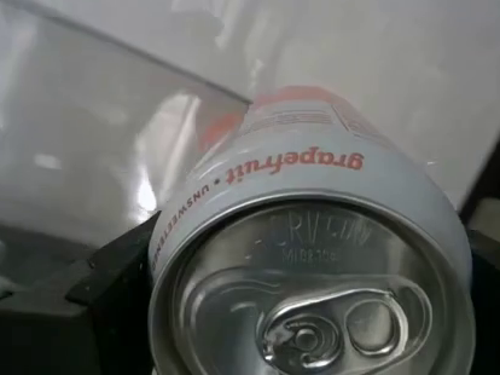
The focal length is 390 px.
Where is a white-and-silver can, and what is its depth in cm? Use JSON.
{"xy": [309, 249], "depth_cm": 7.2}
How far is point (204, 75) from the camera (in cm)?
31.7
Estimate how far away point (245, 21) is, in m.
0.310
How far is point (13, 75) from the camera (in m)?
0.288
